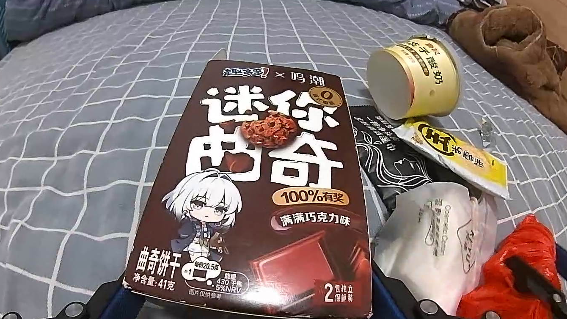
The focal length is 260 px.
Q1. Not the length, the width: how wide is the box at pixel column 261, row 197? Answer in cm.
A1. 9cm.

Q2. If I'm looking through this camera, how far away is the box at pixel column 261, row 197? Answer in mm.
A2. 101mm.

